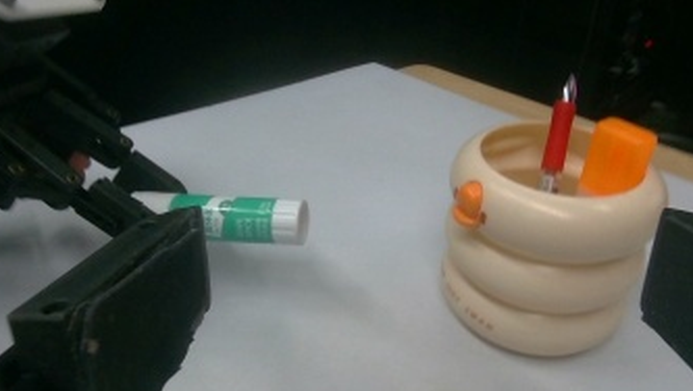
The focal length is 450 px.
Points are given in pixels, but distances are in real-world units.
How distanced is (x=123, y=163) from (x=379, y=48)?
3.362 feet

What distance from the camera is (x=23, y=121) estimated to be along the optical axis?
247 mm

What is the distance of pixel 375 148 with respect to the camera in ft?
1.43

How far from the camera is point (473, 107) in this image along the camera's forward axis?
0.51 metres

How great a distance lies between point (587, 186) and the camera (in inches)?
8.42

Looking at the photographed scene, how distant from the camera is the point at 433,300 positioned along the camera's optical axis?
271 mm

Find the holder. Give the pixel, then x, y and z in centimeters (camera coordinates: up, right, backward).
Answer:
(550, 263), at (-3.0, 9.2, -19.7)

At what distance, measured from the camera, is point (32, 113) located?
0.810 ft

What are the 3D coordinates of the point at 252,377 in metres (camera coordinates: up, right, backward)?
(-0.094, -0.048, -0.235)

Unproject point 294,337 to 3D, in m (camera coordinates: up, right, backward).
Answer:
(-0.080, -0.028, -0.255)

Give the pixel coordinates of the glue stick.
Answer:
[240,219]

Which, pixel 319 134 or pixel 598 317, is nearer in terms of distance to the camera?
pixel 598 317

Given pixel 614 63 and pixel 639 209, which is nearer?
pixel 639 209

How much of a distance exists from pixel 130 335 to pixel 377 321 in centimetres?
20.7

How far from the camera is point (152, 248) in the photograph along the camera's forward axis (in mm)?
74

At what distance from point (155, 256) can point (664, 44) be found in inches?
84.82

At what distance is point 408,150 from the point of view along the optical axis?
0.43m

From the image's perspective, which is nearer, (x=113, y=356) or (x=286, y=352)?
(x=113, y=356)

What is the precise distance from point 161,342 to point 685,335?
0.287ft
